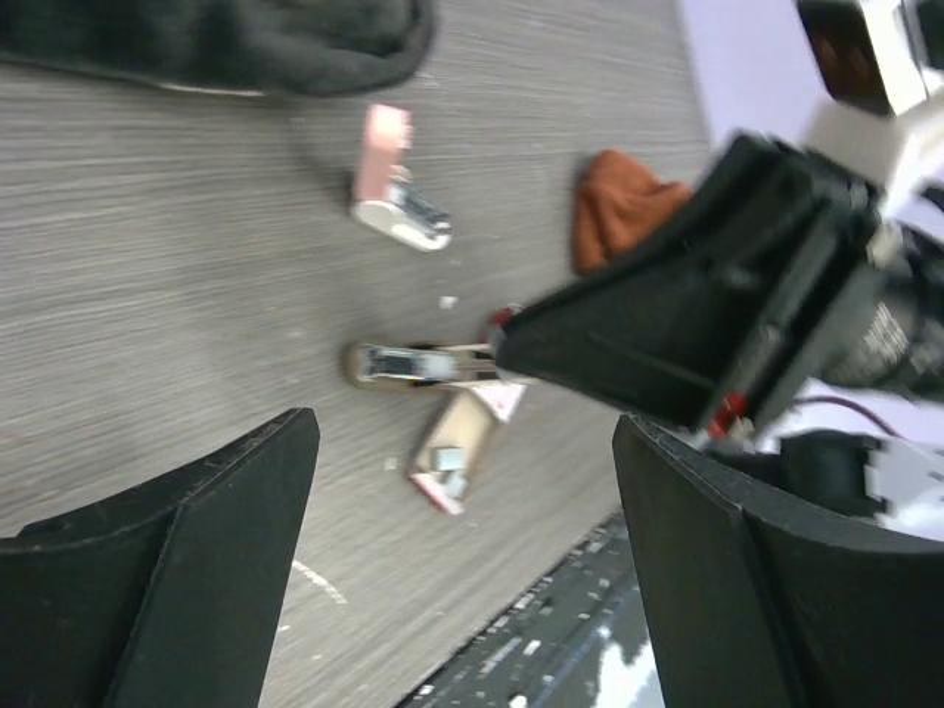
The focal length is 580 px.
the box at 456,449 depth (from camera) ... 33.8 cm
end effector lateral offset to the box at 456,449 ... 0.7 cm to the left
